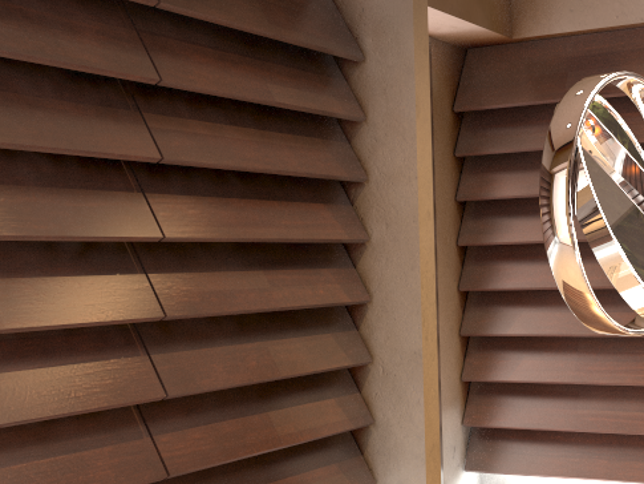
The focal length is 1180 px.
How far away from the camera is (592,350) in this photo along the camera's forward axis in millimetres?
4691

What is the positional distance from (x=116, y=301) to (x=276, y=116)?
0.93 metres

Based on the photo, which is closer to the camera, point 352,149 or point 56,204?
point 56,204

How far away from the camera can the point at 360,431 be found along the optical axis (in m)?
3.71

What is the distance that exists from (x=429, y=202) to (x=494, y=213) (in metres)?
1.32

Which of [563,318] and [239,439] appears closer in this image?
[239,439]

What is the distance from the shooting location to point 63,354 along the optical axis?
2666 mm

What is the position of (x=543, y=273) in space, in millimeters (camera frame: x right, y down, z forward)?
(906, 128, 4765)

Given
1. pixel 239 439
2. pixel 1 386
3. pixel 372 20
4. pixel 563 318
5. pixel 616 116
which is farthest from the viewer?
pixel 563 318

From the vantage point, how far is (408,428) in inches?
142

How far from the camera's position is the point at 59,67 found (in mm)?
2608

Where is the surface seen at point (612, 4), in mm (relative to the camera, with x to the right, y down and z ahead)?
(1170, -954, 4656)

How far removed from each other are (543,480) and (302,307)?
2.01 m

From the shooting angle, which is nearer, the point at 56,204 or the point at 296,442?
the point at 56,204

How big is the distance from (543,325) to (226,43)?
2100 millimetres

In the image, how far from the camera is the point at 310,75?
3.55m

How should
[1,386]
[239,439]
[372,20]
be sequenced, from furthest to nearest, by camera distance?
1. [372,20]
2. [239,439]
3. [1,386]

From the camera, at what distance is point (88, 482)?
8.68 feet

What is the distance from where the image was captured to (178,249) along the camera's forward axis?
10.0ft

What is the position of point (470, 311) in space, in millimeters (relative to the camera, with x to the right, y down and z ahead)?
(631, 295, 4963)

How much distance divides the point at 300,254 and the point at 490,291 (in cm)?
167

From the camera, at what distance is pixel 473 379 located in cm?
490

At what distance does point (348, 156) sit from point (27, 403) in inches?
58.4
